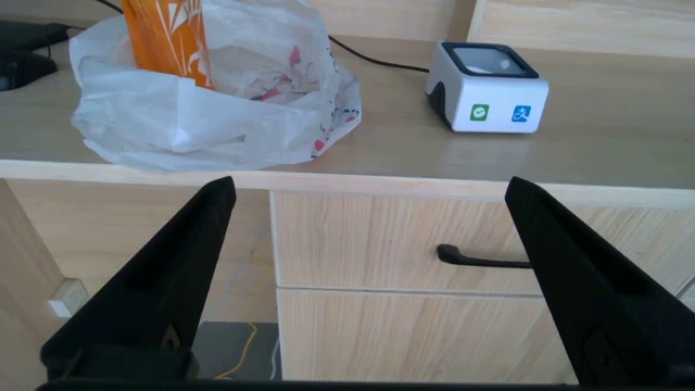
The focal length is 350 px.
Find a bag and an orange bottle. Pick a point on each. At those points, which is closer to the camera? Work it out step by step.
Bag: pixel (160, 124), depth ~ 24.0 cm
Orange bottle: pixel (165, 21), depth ~ 27.3 cm
Compare the depths: 24.0 < 27.3
Closer to the camera: bag
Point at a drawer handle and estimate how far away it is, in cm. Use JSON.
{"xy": [450, 254], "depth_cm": 33.8}
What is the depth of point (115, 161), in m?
0.269
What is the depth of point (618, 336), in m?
0.075
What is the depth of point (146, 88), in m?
0.233
